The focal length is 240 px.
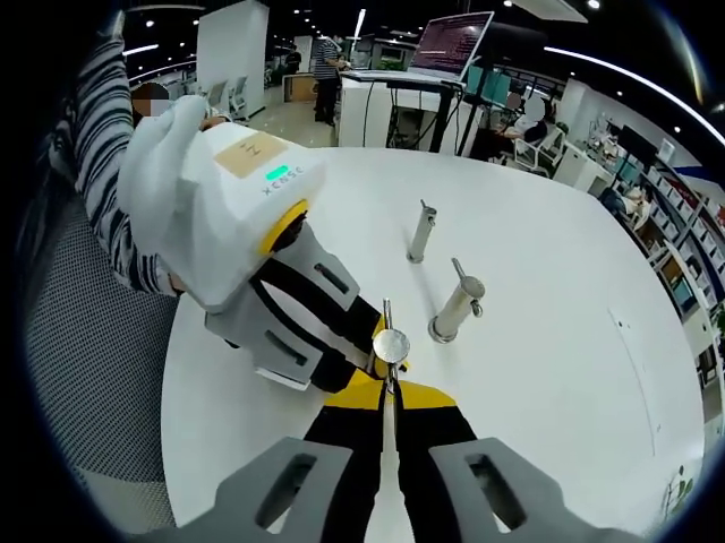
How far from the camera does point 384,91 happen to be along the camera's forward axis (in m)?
1.44

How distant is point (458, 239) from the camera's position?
0.952 ft

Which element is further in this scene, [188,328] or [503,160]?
[503,160]

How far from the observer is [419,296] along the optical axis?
0.742ft

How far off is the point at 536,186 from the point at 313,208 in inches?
21.84

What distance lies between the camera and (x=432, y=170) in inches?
16.49

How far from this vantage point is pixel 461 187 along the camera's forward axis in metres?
0.39

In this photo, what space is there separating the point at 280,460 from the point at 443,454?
45mm

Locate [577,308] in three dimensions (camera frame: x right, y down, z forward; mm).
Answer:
(273, 43, 241)

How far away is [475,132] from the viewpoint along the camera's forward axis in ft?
5.55

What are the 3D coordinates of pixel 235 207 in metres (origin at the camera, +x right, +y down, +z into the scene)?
(-0.039, -0.019, 0.056)

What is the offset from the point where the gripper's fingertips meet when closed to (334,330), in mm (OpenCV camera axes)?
(-32, -25, 35)

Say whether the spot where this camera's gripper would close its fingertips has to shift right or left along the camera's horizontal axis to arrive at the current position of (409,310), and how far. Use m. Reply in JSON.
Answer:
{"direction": "right", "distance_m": 0.026}

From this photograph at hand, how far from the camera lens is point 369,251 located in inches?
10.12

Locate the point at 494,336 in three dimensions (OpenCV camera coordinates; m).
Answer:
(0.113, 0.057, 0.205)

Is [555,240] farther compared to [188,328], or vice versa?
[555,240]

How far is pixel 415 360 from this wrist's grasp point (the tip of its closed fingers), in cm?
6.6

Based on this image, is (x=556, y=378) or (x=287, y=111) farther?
(x=287, y=111)

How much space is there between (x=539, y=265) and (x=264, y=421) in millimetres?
365

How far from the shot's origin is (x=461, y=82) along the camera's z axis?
391 millimetres

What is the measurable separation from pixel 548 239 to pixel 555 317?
17.5cm

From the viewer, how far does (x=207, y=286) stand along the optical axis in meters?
0.07

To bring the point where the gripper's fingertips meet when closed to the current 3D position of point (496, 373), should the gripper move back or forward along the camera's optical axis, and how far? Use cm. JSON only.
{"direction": "forward", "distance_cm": 5.5}

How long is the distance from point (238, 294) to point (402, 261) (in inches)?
7.03

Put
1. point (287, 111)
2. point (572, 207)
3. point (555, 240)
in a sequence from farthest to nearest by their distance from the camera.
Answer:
point (287, 111) → point (572, 207) → point (555, 240)

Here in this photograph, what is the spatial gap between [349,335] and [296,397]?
65mm

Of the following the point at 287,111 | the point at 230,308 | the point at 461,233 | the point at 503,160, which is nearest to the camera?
the point at 230,308
